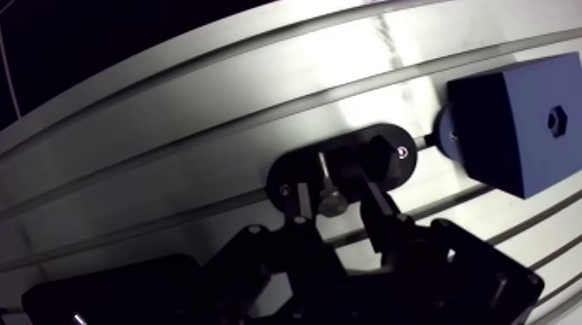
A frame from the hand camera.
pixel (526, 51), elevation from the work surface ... 0.0 cm
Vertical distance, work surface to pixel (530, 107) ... 6.9 cm
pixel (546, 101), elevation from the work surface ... 6.9 cm
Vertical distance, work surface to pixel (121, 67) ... 0.0 cm
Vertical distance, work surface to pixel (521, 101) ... 6.9 cm
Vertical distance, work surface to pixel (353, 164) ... 2.2 cm
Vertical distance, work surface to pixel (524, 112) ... 6.9 cm
